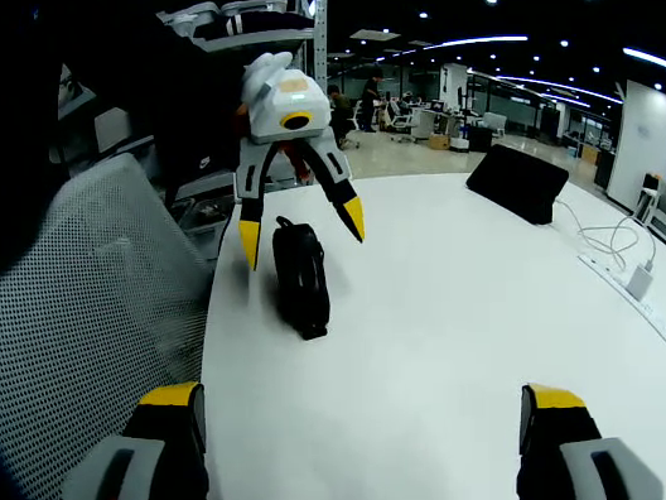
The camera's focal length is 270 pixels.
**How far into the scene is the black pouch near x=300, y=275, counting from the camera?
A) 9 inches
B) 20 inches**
A)

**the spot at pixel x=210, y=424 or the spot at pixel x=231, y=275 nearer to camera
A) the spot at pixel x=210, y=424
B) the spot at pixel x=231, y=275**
A)

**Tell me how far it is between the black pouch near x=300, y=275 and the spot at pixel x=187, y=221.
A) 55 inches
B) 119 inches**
A)

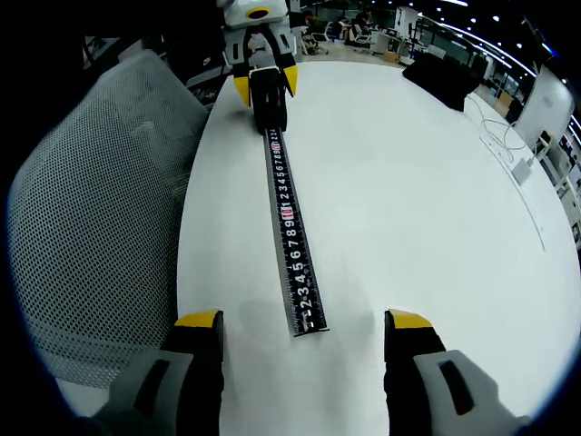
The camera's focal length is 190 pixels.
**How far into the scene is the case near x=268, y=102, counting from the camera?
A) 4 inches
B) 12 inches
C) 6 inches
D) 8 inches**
D)

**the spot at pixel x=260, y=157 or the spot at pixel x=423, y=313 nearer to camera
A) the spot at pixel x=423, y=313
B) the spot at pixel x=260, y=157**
A)

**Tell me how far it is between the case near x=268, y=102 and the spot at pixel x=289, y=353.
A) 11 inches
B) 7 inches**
A)

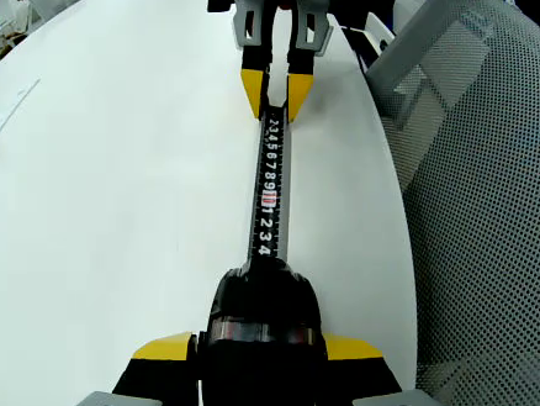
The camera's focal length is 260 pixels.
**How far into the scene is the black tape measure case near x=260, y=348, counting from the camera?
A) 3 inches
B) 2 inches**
A)

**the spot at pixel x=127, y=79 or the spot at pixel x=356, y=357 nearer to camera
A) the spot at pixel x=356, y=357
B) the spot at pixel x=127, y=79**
A)

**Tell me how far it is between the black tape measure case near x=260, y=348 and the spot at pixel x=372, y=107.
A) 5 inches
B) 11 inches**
B)

